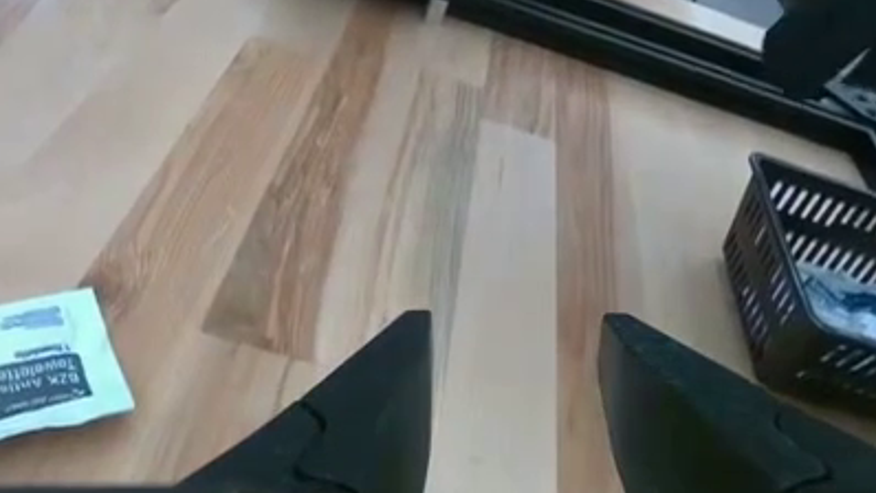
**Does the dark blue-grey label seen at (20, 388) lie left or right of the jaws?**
Going by the photo, left.

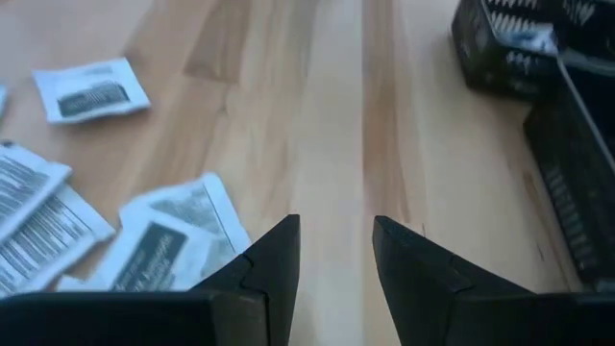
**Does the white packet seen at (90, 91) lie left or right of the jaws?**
Going by the photo, left.

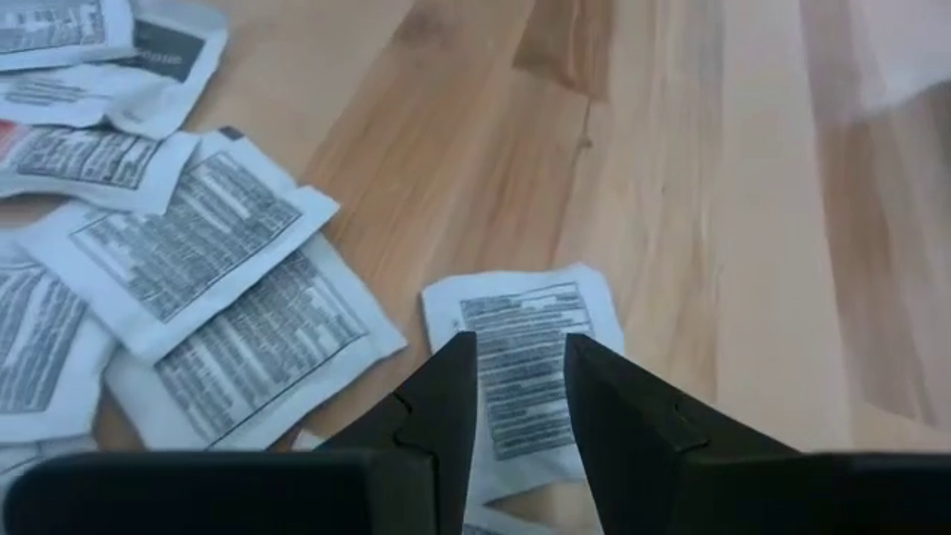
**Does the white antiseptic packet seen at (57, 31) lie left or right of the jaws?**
Going by the photo, left.

